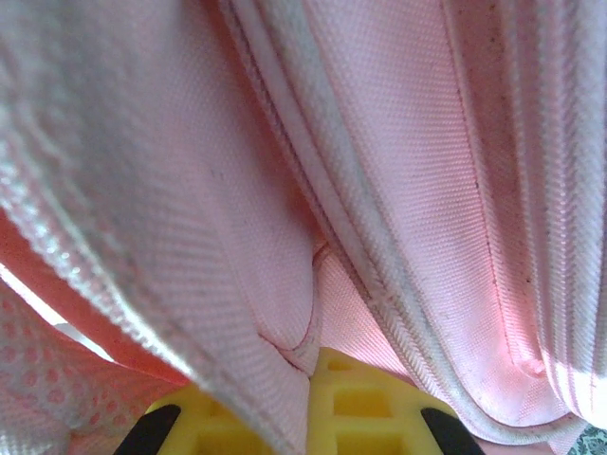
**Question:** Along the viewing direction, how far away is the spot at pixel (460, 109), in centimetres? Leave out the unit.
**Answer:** 8.0

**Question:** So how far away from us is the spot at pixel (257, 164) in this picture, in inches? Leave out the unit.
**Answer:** 2.7

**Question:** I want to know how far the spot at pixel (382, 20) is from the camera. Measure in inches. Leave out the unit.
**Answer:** 2.5

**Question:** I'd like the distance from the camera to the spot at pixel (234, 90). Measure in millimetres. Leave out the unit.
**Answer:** 62

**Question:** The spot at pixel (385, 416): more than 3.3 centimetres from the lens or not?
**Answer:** yes

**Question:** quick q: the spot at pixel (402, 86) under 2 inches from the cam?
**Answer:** no

